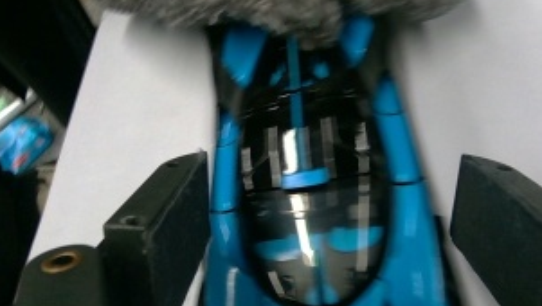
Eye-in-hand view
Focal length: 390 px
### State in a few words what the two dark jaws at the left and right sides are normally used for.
Gripping objects

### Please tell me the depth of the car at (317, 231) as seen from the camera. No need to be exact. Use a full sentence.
The distance from the camera to the car at (317, 231) comes out to 107mm.

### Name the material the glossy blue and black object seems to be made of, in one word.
Plastic

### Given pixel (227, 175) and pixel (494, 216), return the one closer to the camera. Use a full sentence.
Looking at pixel (227, 175) and pixel (494, 216), the camera sits closer to pixel (494, 216).

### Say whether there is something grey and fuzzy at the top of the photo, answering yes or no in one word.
Yes

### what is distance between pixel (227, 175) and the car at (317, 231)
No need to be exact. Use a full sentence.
Measured in 3D, the distance from pixel (227, 175) to the car at (317, 231) is 29mm.

